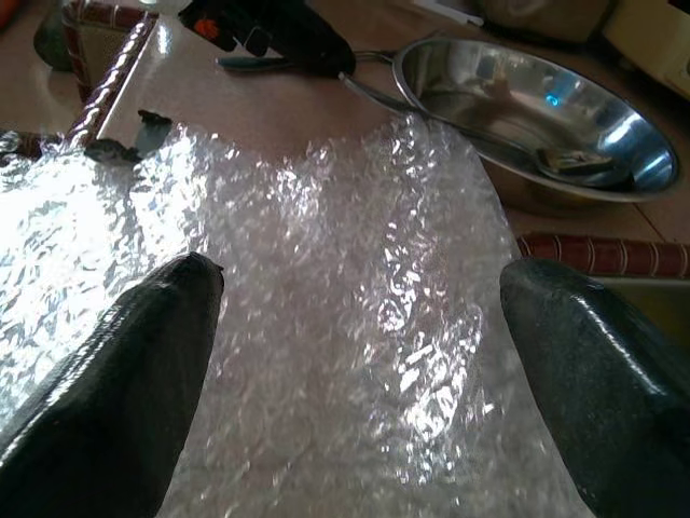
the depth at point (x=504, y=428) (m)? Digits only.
0.093
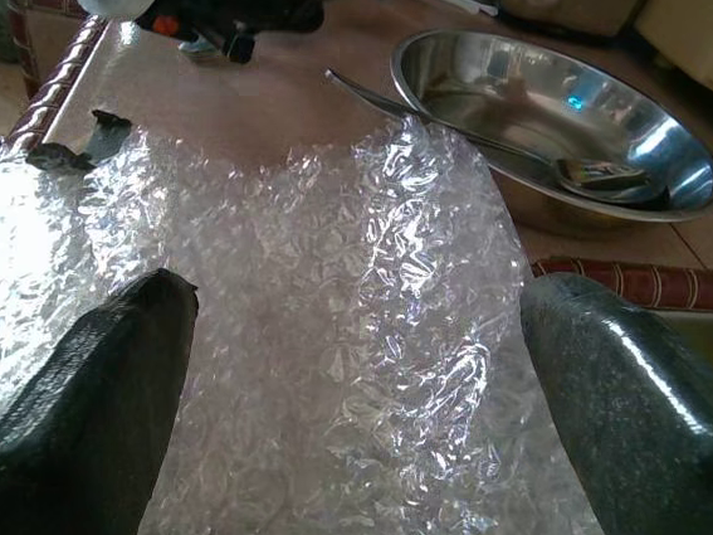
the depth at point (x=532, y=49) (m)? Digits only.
0.292
